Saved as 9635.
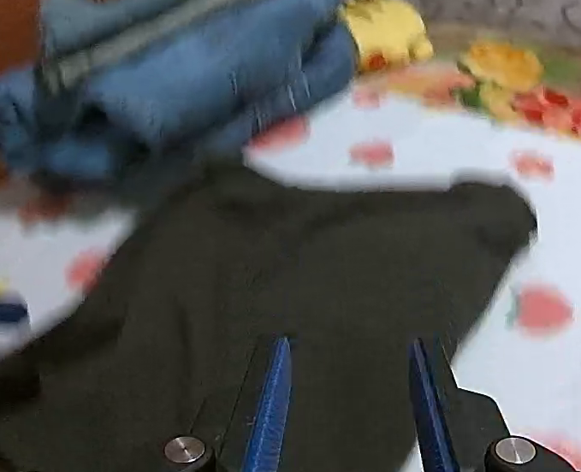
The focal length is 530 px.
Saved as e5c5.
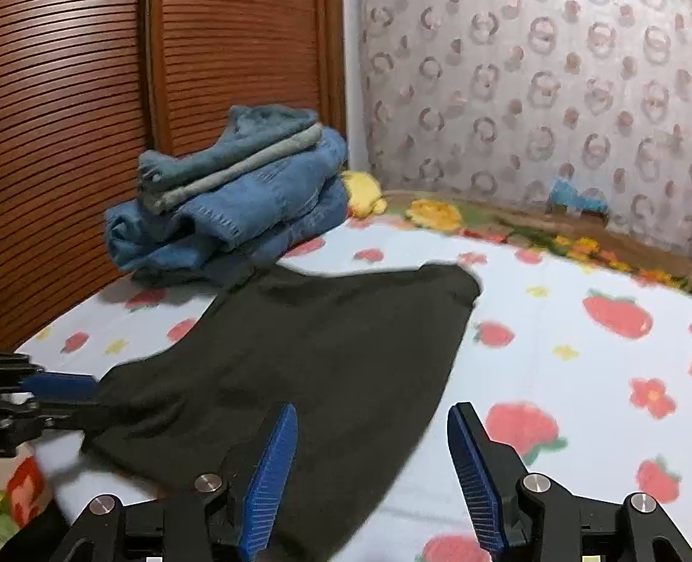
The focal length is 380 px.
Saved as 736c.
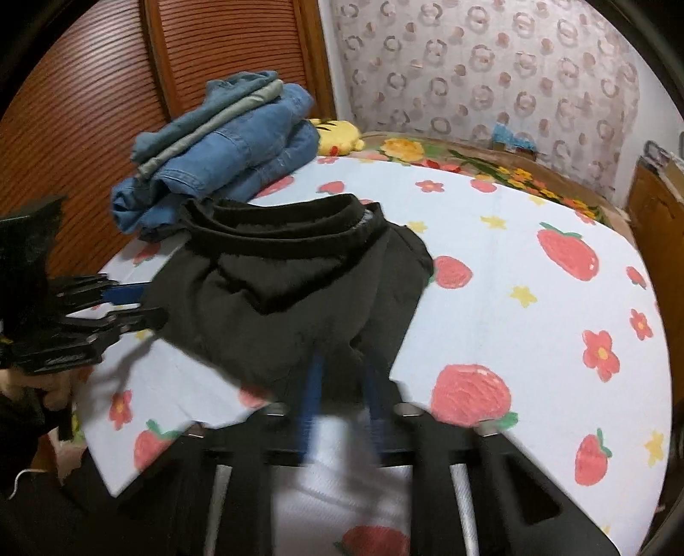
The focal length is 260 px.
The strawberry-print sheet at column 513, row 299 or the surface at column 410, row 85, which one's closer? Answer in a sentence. It's the strawberry-print sheet at column 513, row 299.
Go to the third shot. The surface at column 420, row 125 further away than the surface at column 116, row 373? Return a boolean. True
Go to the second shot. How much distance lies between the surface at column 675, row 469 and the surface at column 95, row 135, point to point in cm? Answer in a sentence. It's about 120.0cm.
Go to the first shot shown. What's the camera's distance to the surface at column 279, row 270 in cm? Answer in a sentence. The depth is 30.0cm.
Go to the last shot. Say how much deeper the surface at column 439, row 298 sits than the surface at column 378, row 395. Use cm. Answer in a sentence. The surface at column 439, row 298 is 9.1cm farther back.
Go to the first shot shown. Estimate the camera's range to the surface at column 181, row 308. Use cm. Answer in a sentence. The depth is 28.4cm.
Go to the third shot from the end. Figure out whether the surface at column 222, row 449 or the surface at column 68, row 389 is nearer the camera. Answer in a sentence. The surface at column 222, row 449 is in front.
